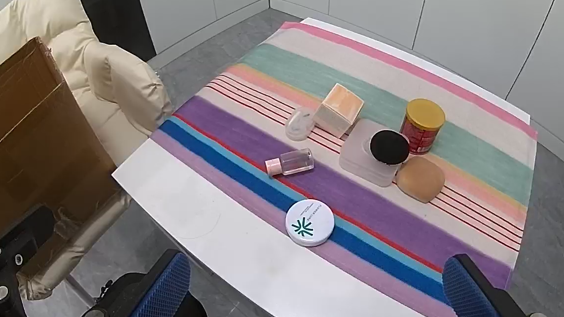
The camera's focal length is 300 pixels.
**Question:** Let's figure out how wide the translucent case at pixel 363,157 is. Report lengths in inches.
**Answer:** I'd put it at 3.1 inches.

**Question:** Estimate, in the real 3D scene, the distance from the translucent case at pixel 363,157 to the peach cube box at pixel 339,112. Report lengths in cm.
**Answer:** 6.8 centimetres

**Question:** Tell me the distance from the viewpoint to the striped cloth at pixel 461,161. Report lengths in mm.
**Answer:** Estimated at 421 millimetres.

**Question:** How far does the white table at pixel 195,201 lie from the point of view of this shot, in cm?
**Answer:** It's about 37.3 centimetres away.

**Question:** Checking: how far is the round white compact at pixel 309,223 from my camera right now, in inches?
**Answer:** Close to 13.5 inches.

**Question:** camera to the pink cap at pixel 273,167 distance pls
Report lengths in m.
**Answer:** That's 0.383 metres.

